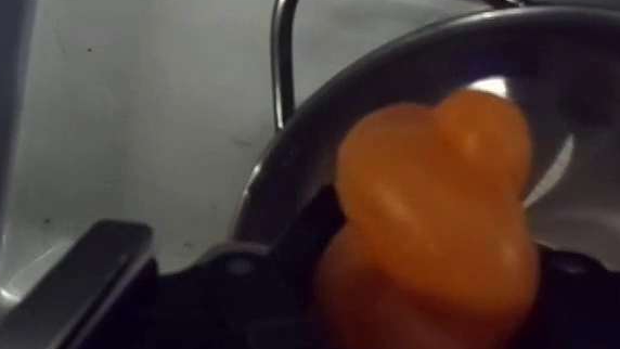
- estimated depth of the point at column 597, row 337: 10.6 centimetres.
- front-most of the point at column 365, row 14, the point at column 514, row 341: The point at column 514, row 341.
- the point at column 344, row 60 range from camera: 23.5 centimetres.
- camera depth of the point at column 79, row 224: 25.9 centimetres.
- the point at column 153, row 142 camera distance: 24.7 centimetres.
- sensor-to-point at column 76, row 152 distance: 25.2 centimetres.
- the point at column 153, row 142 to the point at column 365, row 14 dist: 7.7 centimetres.
